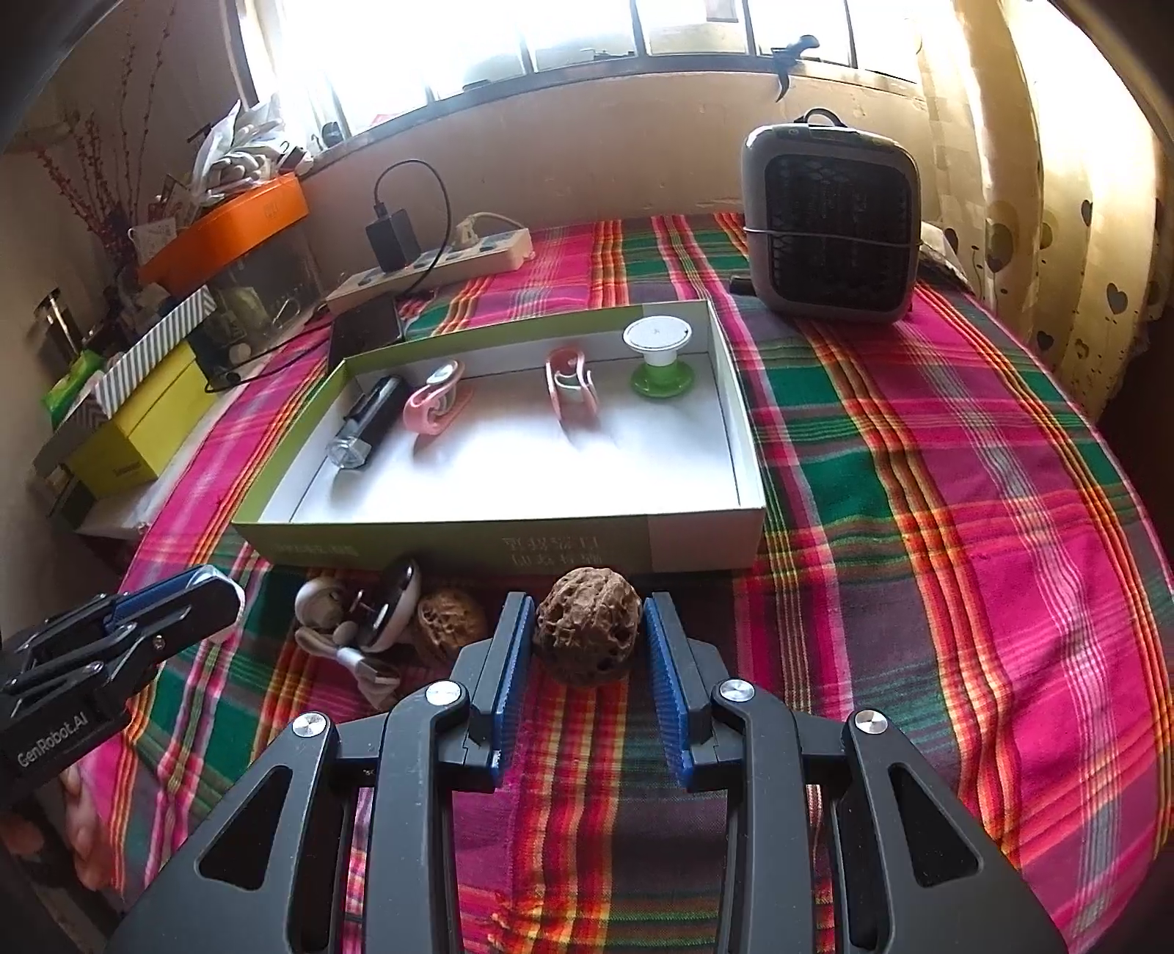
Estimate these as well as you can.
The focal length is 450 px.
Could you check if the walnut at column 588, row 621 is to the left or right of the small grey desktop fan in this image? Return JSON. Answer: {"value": "left"}
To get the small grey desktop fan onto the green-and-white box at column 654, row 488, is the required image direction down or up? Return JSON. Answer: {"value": "down"}
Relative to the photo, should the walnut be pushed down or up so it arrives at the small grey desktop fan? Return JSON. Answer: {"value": "up"}
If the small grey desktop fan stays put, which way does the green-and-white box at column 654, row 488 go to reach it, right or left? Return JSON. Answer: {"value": "right"}
